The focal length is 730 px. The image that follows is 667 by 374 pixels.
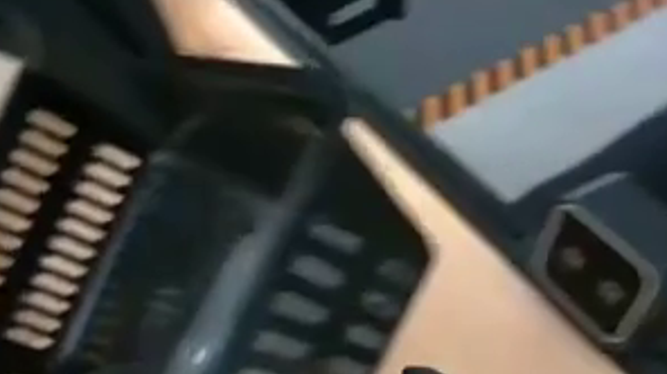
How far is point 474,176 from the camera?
0.359 metres

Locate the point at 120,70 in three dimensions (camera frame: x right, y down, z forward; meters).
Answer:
(-0.053, -0.029, 0.180)

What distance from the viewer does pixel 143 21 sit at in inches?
7.15

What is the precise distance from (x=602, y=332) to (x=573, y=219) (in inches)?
1.83

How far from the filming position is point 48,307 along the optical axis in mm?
205

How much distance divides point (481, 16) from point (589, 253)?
1.461 meters

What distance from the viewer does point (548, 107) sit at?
150.4 centimetres

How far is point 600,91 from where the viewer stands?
1521mm

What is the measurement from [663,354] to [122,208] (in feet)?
0.653

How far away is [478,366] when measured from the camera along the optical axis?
0.291 m

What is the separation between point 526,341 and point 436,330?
0.034 meters

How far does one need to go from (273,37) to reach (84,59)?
0.919 ft

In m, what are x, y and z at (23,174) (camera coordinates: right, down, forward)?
(-0.088, -0.004, 0.199)

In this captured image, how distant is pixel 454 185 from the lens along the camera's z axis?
14.02 inches

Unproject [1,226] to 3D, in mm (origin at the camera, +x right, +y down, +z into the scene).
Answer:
(-95, 11, 198)

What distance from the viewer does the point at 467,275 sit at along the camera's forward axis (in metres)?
0.320

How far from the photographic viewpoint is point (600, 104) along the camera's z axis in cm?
150.1
